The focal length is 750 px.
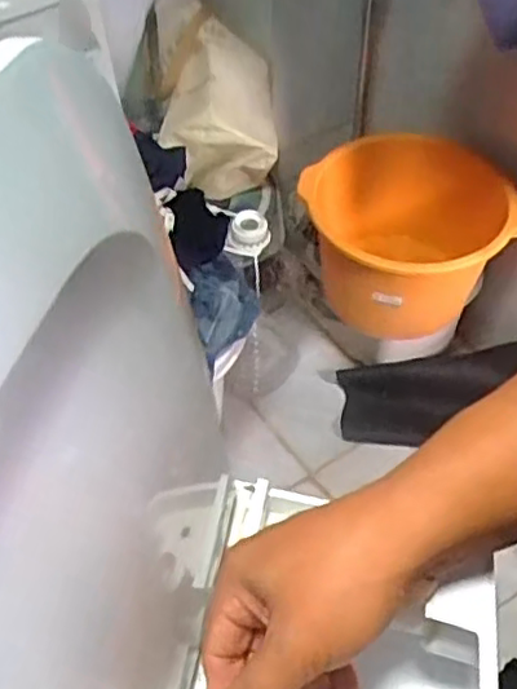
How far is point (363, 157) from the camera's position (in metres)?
1.19

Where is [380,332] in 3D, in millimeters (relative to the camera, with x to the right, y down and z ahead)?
(211, -19, 1315)

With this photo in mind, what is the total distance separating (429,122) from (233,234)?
413mm

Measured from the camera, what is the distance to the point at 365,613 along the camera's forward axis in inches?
12.17

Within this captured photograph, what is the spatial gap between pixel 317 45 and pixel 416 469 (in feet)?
3.39

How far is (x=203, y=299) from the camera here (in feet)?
3.30

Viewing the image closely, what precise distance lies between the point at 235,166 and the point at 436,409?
586 millimetres

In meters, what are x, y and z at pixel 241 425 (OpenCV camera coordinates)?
(-0.032, 0.150, 1.379)

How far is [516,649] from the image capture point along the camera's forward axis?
4.234ft

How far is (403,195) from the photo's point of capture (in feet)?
4.12

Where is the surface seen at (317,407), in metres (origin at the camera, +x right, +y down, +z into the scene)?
(0.115, 0.126, 1.483)

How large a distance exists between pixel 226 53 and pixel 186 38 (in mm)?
66

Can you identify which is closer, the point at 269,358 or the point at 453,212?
the point at 453,212

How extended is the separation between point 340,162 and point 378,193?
3.93 inches

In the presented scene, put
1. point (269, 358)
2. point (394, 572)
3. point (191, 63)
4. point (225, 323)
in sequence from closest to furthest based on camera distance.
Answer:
point (394, 572)
point (225, 323)
point (191, 63)
point (269, 358)

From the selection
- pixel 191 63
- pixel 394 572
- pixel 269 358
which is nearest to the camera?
pixel 394 572

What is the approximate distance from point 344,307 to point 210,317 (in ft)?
1.06

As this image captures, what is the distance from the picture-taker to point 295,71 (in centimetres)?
125.8

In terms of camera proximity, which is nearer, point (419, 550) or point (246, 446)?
point (419, 550)

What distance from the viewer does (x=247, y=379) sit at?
56.49 inches

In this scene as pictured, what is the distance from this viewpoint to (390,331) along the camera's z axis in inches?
51.31

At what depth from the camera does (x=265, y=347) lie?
147.7 cm
